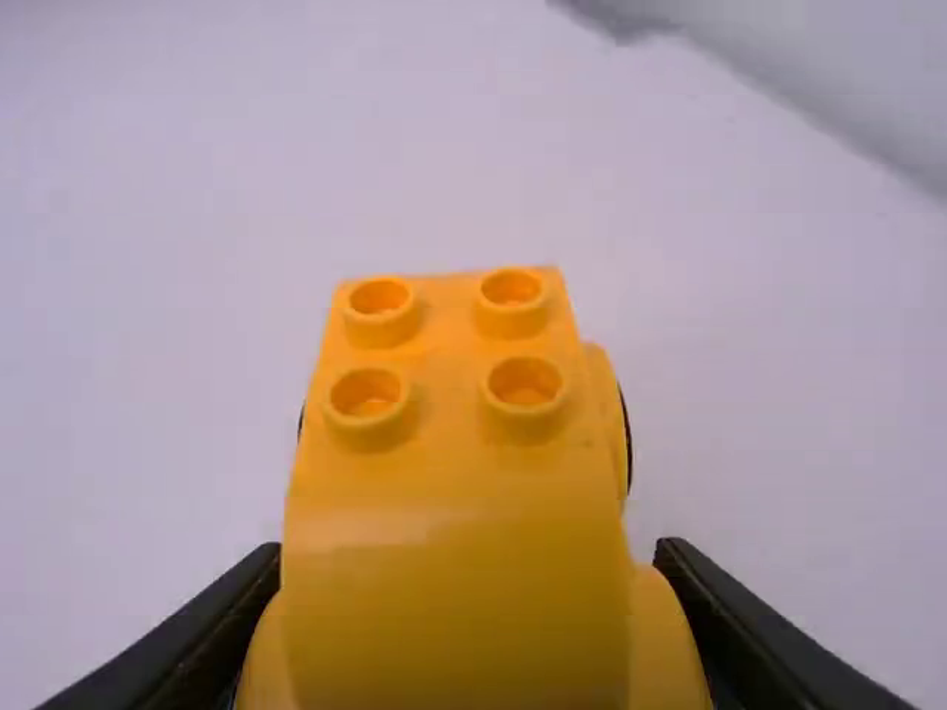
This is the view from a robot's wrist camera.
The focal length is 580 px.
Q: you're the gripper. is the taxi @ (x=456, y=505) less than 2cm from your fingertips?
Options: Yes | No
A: No
